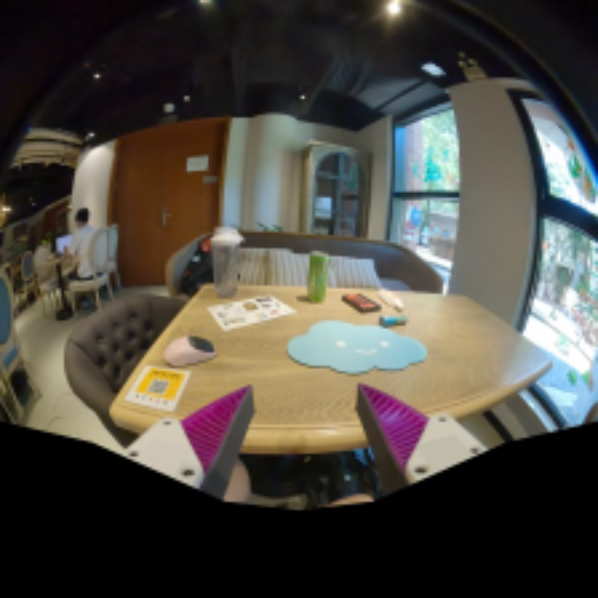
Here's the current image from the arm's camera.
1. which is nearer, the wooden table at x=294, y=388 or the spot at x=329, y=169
The wooden table at x=294, y=388 sits closer.
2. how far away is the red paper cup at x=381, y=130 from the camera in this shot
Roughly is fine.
I can't spot any red paper cup.
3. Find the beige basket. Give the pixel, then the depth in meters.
I don't see a beige basket.
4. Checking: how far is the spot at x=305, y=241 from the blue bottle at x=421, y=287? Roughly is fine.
I don't see the blue bottle anywhere in the frame.
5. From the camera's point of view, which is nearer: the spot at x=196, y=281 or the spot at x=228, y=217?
The spot at x=196, y=281, by the look of it.
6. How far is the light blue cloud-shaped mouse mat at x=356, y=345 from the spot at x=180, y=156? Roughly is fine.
Roughly 3.5 meters in a straight line.
